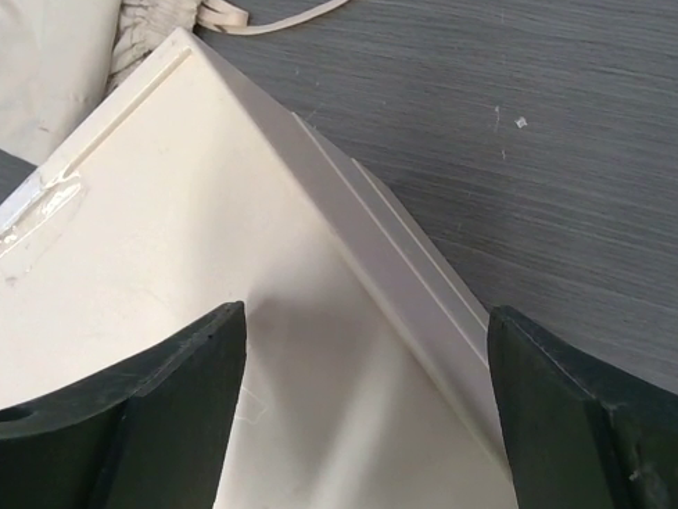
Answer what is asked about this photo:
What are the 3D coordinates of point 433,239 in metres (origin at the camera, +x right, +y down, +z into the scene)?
(0.066, -0.011, 0.380)

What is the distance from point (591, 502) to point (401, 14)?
0.39m

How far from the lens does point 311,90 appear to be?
1.393 ft

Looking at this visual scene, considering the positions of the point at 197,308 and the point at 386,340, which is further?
the point at 197,308

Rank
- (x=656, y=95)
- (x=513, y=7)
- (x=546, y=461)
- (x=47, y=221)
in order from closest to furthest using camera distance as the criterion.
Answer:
(x=546, y=461) < (x=47, y=221) < (x=656, y=95) < (x=513, y=7)

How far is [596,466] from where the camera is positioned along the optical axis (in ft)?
0.24

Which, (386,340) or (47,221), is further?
(47,221)

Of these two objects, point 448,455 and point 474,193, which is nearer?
point 448,455

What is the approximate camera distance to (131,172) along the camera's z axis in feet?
0.57

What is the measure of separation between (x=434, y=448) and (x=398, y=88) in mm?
316

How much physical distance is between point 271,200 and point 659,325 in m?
0.28

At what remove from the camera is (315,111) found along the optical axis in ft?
1.38

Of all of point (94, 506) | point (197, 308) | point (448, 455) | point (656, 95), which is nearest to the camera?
point (94, 506)

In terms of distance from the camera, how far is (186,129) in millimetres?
169

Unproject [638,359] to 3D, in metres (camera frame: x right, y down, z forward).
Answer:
(0.187, 0.066, 0.327)

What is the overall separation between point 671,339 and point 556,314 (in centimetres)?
6.9

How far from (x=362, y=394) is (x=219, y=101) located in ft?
0.31

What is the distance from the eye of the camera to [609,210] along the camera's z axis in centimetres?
34.1

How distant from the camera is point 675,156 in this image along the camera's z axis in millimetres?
330

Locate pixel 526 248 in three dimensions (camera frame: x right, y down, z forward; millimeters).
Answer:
(125, -4, 357)

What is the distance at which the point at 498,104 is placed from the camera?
1.222 feet

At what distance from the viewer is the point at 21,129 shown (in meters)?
0.49

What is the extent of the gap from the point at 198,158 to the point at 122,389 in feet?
0.30
